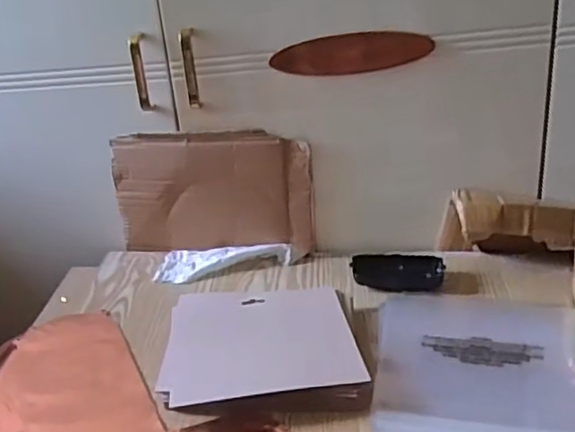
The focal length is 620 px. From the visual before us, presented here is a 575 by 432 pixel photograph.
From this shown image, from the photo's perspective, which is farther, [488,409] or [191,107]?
[191,107]

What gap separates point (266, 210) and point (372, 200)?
0.147 metres

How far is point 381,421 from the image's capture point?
1.965ft

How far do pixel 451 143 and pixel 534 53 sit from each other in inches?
5.67

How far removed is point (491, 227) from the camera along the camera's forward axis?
2.646 ft

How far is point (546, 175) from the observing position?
2.752ft

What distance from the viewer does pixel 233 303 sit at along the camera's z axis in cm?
73.9

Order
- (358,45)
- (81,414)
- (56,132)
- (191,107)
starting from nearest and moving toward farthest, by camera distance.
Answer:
(81,414) < (358,45) < (191,107) < (56,132)

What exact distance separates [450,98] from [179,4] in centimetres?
36.3

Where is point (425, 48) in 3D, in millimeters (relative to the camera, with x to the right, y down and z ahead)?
(166, -203, 762)

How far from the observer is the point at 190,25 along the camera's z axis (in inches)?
30.15

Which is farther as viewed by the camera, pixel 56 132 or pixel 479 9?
pixel 56 132

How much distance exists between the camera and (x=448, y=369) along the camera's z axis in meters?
0.699

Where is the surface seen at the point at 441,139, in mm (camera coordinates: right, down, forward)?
(200, -102, 836)

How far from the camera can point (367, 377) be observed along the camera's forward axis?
0.623m

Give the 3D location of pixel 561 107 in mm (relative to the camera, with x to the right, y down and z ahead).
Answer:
(336, -136, 803)

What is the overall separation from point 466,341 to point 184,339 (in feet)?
1.003

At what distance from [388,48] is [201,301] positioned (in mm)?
375

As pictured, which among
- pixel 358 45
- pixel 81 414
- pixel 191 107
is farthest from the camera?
pixel 191 107

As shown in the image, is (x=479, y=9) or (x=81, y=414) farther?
(x=479, y=9)

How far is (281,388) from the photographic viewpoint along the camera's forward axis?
636mm

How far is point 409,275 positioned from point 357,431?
264 millimetres
